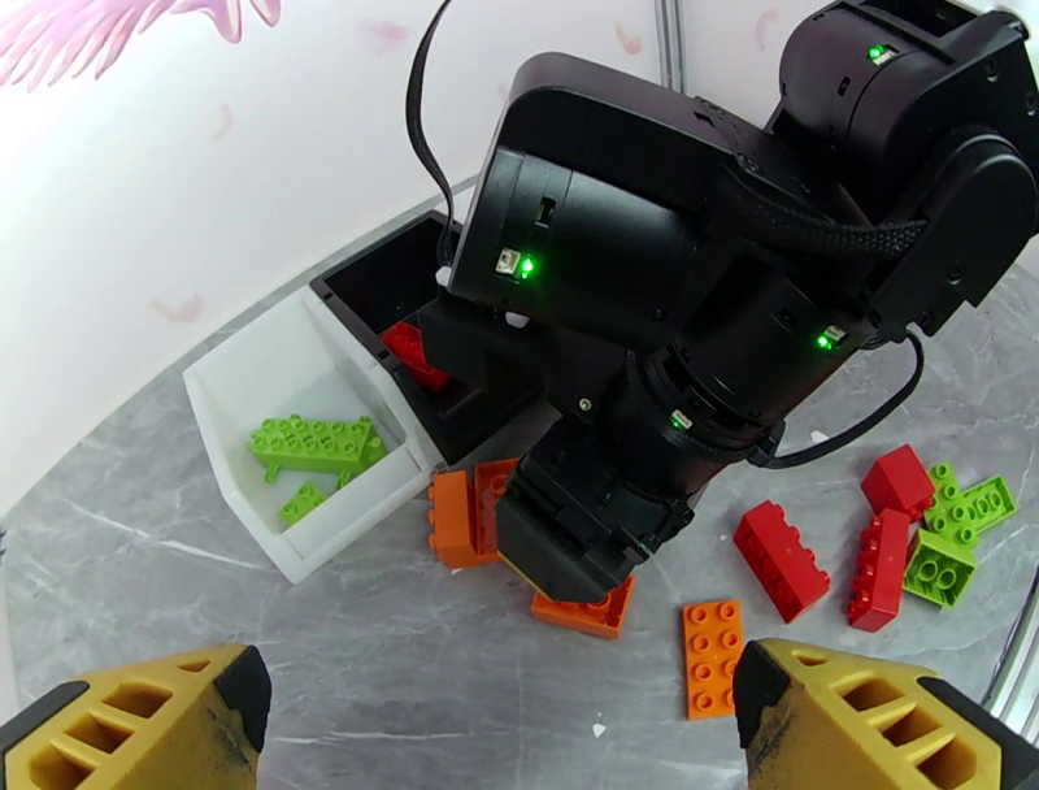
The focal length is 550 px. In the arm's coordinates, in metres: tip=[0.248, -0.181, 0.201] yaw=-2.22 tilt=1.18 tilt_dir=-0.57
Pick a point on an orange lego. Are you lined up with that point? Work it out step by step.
Orange lego: at (712, 626)
Where the gripper would land, going straight down: (573, 749)
Error right in the picture ≈ 0.078 m
Error up in the picture ≈ 0.057 m
Picture right, in the arm's axes = (cos(yaw), sin(yaw)) = (cos(-2.22), sin(-2.22)) = (-0.605, -0.797)
Picture up, in the arm's axes = (-sin(yaw), cos(yaw)) = (0.797, -0.605)
Move = error right × picture right + error up × picture up = 0.078 × (-0.605, -0.797) + 0.057 × (0.797, -0.605) = (-0.002, -0.097) m
Target = tip + move = (0.248, -0.181) + (-0.002, -0.097) = (0.246, -0.278) m
Length of the move = √((-0.002)² + (-0.097)²) = 0.097 m
Lined up (within 0.02 m)? 0.097 ≥ 0.02, so no
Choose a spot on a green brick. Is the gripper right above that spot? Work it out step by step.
Green brick: at (939, 569)
Where the gripper would land, going straight down: (573, 749)
Error right in the picture ≈ 0.228 m
Error up in the picture ≈ 0.054 m
Picture right, in the arm's axes = (cos(yaw), sin(yaw)) = (cos(-2.22), sin(-2.22)) = (-0.605, -0.797)
Picture up, in the arm's axes = (-sin(yaw), cos(yaw)) = (0.797, -0.605)
Move = error right × picture right + error up × picture up = 0.228 × (-0.605, -0.797) + 0.054 × (0.797, -0.605) = (-0.095, -0.214) m
Target = tip + move = (0.248, -0.181) + (-0.095, -0.214) = (0.153, -0.395) m
Length of the move = √((-0.095)² + (-0.214)²) = 0.234 m
Lined up (within 0.02 m)? 0.234 ≥ 0.02, so no
